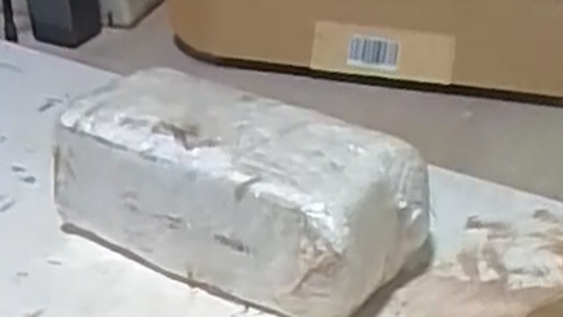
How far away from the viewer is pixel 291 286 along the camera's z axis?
0.597 m

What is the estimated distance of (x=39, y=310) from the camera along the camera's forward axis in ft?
2.146

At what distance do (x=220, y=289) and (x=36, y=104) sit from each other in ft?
1.270

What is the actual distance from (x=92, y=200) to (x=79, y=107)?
0.067 meters

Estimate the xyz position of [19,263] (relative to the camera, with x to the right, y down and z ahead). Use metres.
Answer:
(-0.192, 0.078, 0.704)

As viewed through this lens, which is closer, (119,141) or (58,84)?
(119,141)

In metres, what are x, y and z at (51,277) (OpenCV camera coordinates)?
(-0.167, 0.087, 0.696)

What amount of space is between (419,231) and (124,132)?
0.215 m

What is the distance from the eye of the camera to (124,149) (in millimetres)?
647

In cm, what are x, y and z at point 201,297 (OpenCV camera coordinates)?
(-5.6, 9.9, 66.4)

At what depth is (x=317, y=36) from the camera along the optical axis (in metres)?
1.058

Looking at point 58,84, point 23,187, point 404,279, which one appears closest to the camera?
point 404,279

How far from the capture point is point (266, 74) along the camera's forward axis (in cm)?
101.6

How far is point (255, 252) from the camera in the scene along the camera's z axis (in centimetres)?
62.1

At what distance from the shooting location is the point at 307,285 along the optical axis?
23.00 inches

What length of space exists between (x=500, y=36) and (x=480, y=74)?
0.192 feet

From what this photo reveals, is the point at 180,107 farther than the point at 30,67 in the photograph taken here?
No

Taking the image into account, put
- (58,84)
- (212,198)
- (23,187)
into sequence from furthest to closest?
(58,84) > (23,187) > (212,198)

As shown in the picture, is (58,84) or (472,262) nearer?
(472,262)

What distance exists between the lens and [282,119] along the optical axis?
0.667m

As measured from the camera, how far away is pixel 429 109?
0.936 meters

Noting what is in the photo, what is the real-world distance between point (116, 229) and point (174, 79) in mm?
127

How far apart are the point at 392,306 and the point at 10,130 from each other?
0.441 meters
